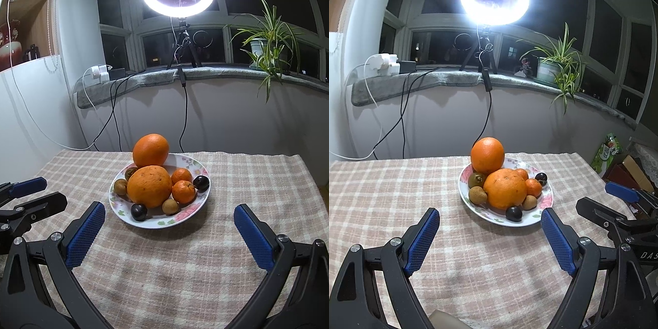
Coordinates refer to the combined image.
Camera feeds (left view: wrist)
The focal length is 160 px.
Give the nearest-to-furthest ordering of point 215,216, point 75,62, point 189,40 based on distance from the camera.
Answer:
point 215,216
point 189,40
point 75,62

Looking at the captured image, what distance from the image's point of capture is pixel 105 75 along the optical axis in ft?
1.520

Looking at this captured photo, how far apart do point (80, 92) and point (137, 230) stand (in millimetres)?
567

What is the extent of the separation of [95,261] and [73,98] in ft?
2.064

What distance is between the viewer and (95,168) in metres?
0.388

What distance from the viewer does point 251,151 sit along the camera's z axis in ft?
1.575

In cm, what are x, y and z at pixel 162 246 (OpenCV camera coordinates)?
(-0.4, 11.6, 19.9)

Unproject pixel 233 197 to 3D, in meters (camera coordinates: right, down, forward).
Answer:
(0.121, 0.058, 0.250)

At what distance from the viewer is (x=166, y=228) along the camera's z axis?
0.224 metres

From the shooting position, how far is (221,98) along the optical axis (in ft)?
1.347

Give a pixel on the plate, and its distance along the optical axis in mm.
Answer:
[193, 162], 299 mm

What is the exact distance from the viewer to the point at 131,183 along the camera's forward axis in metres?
0.235

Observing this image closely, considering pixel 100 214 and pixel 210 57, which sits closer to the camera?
pixel 100 214

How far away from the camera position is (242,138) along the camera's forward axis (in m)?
0.465

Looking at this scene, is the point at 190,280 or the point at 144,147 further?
the point at 144,147

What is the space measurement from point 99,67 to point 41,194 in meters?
0.470

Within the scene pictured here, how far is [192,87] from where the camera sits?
1.363ft

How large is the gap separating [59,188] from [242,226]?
0.409 metres
